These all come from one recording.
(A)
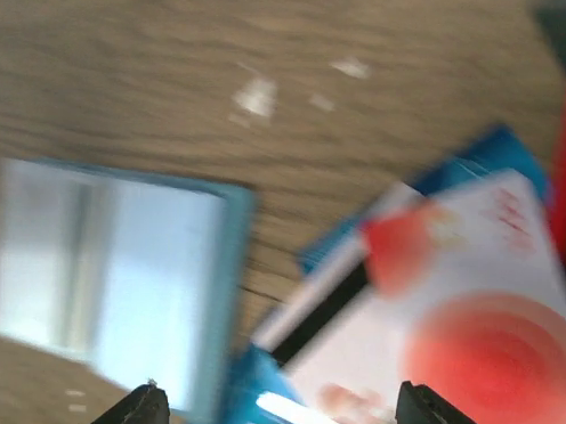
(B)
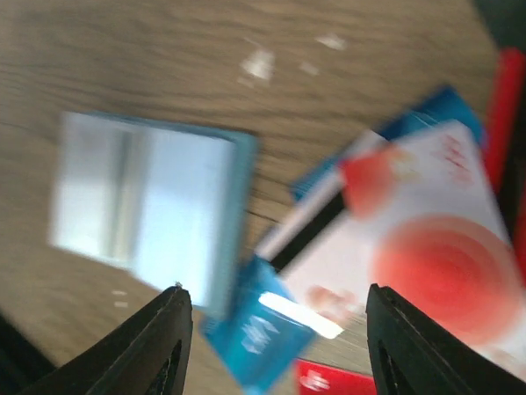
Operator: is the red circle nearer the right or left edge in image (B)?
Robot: right
